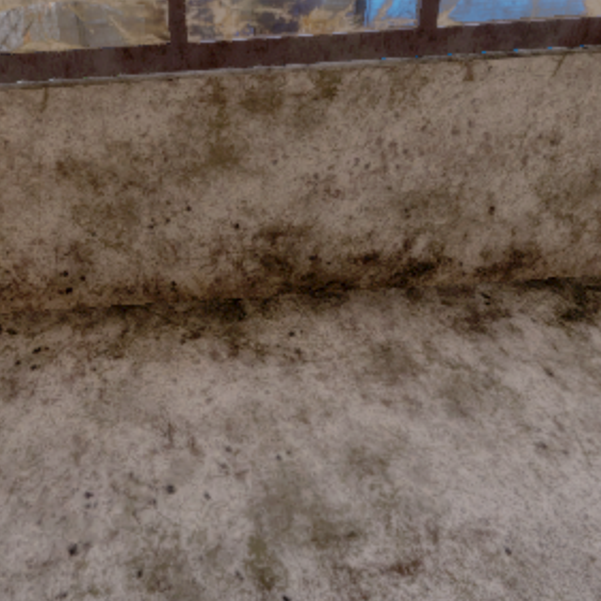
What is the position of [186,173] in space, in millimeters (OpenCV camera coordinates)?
(-373, -405, 2121)

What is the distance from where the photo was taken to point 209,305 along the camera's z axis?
94.2 inches

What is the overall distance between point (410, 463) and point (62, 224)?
128 cm

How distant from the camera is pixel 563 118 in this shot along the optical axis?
2255mm

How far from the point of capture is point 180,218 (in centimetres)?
221

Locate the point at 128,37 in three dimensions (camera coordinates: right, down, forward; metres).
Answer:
(-5.45, -8.28, 20.49)

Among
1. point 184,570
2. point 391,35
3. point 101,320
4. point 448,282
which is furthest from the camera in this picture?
point 448,282

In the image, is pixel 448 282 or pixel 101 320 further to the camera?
pixel 448 282

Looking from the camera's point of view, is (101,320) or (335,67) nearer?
(335,67)

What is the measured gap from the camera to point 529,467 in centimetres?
190

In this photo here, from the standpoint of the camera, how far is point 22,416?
1.91 metres

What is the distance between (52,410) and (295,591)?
2.86ft

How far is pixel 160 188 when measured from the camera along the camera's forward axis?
214 cm

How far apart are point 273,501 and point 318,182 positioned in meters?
1.02

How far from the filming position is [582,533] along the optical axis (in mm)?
1747

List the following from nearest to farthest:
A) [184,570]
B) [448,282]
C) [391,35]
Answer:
[184,570] → [391,35] → [448,282]

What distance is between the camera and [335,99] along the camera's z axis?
2073mm

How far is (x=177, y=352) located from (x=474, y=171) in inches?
44.1

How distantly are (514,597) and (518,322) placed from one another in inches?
40.0

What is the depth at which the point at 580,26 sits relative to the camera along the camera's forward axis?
210 cm

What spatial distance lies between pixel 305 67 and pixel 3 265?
3.89 ft

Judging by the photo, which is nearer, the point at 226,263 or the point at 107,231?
the point at 107,231

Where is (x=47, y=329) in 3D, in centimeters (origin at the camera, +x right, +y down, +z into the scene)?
(-88, 10, 224)
